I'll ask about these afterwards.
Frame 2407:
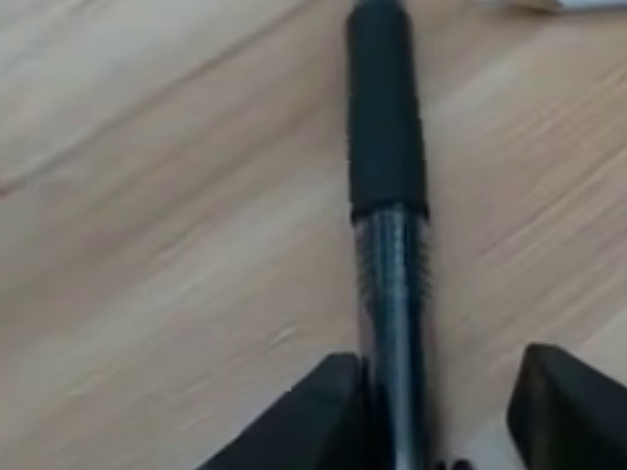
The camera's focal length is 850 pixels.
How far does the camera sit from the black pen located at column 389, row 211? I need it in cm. approx. 11.1 cm
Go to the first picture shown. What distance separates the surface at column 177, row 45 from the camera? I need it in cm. approx. 13.7 cm
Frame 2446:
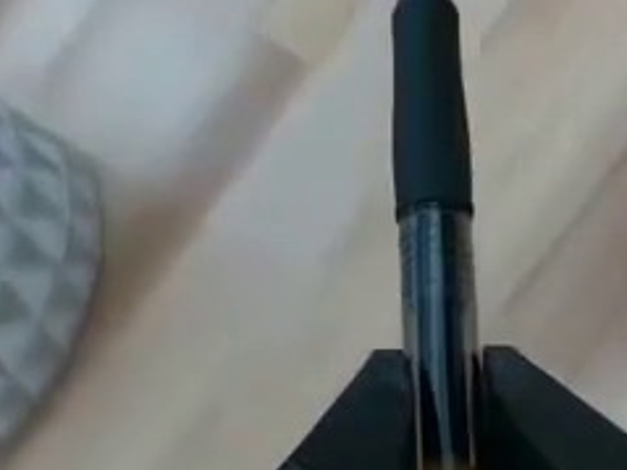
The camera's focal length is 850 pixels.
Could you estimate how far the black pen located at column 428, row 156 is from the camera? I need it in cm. approx. 10.7 cm
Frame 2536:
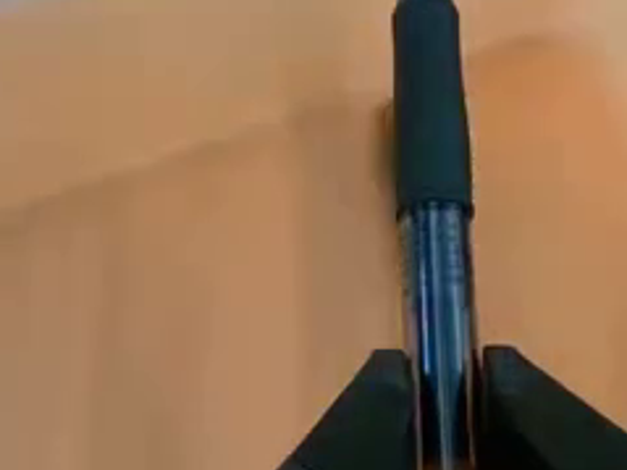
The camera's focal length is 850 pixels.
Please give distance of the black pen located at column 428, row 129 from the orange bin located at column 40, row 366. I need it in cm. approx. 12.8 cm
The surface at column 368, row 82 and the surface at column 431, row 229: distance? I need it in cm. approx. 13.6 cm
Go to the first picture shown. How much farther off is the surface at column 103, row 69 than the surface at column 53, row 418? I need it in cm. approx. 2.7 cm
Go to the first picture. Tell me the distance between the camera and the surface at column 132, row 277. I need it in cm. approx. 11.8 cm
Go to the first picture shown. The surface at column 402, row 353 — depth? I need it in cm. approx. 10.3 cm
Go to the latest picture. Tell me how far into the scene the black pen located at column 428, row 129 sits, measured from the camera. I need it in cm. approx. 11.0 cm
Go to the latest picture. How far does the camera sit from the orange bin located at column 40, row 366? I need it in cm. approx. 20.1 cm
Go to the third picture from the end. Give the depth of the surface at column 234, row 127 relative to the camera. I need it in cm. approx. 12.7 cm
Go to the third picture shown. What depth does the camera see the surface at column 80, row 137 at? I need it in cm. approx. 21.9 cm
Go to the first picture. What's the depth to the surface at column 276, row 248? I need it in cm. approx. 11.3 cm
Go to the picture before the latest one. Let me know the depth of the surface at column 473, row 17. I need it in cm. approx. 22.6 cm
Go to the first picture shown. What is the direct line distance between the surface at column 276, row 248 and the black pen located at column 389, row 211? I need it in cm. approx. 1.6 cm
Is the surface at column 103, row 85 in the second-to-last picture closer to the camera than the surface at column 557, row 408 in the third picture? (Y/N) N
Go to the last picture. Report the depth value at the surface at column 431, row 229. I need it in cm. approx. 10.3 cm
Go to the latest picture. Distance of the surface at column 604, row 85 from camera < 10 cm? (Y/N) N
